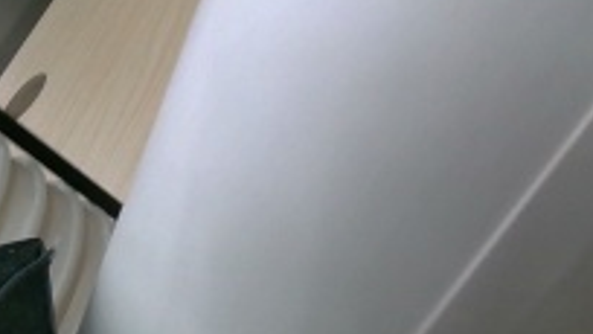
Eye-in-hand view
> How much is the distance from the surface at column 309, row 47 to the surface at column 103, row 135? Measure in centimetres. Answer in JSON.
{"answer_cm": 30.5}
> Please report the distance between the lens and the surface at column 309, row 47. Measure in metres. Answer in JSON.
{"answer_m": 0.067}
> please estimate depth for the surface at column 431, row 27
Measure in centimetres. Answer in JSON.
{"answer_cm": 6.2}
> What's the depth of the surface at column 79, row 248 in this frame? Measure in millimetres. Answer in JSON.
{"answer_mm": 187}
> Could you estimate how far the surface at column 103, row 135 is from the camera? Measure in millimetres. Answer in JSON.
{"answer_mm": 352}
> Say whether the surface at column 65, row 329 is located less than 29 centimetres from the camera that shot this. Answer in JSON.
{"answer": true}
